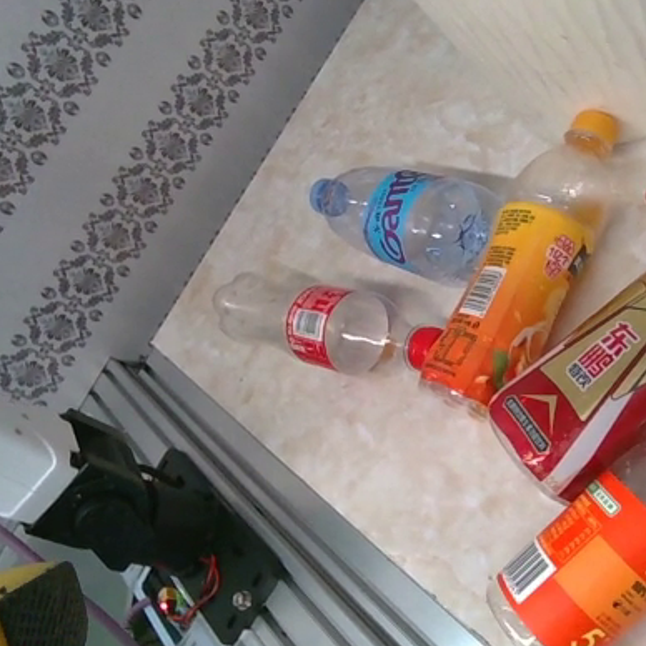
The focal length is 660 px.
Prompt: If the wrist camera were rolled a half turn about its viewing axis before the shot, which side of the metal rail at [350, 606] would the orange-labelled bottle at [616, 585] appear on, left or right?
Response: left

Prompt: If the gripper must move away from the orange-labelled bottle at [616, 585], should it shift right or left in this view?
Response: left

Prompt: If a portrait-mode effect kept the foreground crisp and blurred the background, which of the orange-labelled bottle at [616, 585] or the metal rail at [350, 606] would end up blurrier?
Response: the metal rail

